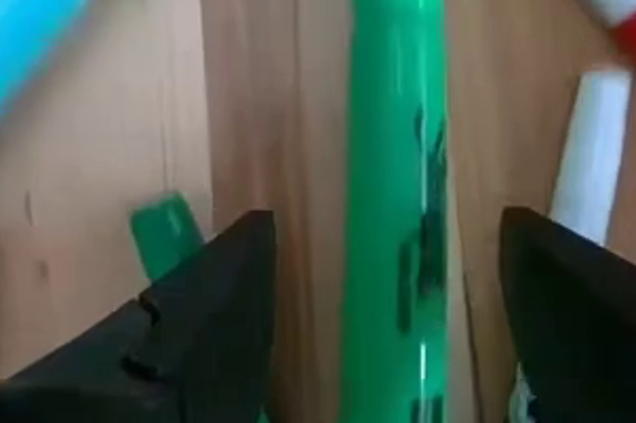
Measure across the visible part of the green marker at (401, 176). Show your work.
Actual size ≈ 1.5 cm
Endpoints: (351, 176), (446, 177)
Size in the image = √((446 - 351)² + (177 - 176)²) = 95 px
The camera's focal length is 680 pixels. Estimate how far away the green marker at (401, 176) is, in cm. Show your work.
Distance = focal length · actual size / size in the image = 680 · 1.5 / 95 = 10.7 cm
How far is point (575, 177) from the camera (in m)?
0.12
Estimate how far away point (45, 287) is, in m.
0.12
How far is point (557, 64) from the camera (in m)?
0.12
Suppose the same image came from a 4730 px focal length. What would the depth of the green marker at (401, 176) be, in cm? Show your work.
Distance = focal length · actual size / size in the image = 4730 · 1.5 / 95 = 74.7 cm
